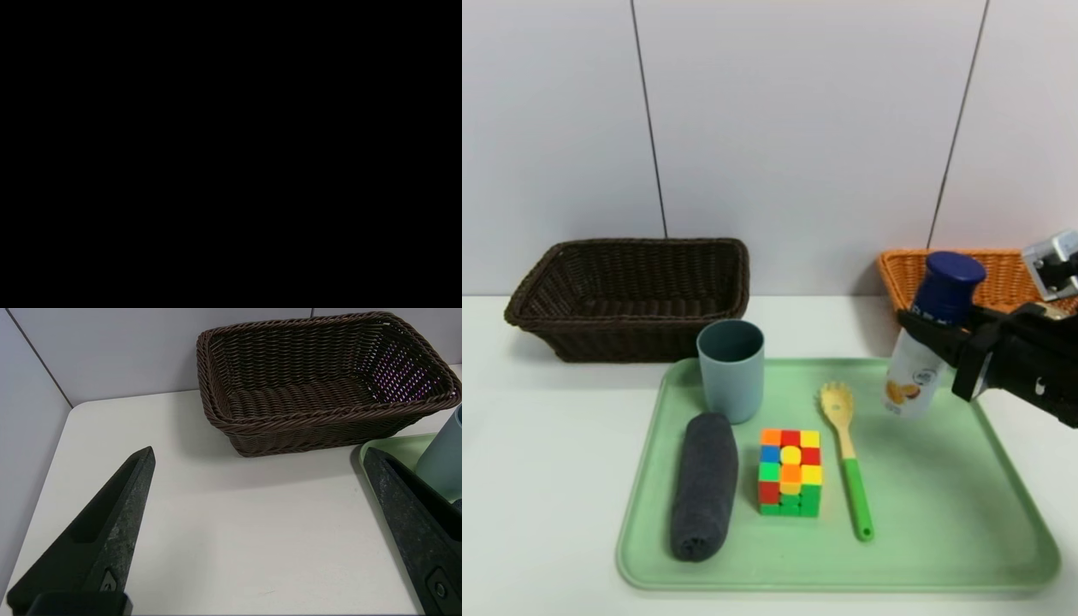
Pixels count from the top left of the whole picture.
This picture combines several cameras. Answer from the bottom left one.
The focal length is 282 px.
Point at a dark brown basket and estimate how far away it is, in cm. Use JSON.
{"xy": [328, 417], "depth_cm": 29.4}
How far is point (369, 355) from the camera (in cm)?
43.8
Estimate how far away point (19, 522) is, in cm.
34.2
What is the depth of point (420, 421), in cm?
41.3
